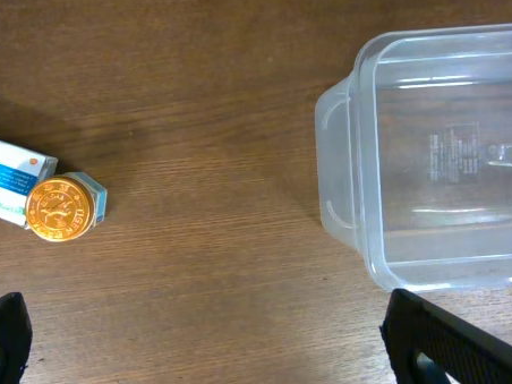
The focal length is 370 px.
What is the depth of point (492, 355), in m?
0.062
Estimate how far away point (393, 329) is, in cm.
9.2
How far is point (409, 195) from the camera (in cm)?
28.7
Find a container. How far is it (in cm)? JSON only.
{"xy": [444, 118], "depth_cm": 28.6}
